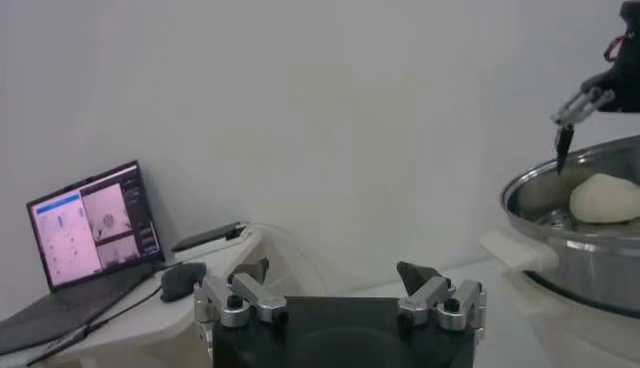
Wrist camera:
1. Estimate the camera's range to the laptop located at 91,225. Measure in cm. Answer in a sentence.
Looking through the camera, the laptop located at 91,225 is about 79.6 centimeters away.
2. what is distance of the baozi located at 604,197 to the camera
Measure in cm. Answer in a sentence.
The distance between the lens and the baozi located at 604,197 is 39.8 centimeters.
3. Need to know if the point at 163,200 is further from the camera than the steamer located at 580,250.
yes
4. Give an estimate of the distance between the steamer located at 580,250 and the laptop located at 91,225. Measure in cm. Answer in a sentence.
The vector from the steamer located at 580,250 to the laptop located at 91,225 has a length of 94.0 centimeters.
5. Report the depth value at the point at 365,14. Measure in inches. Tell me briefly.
The point at 365,14 sits 24.4 inches from the camera.
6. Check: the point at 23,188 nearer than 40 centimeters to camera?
no
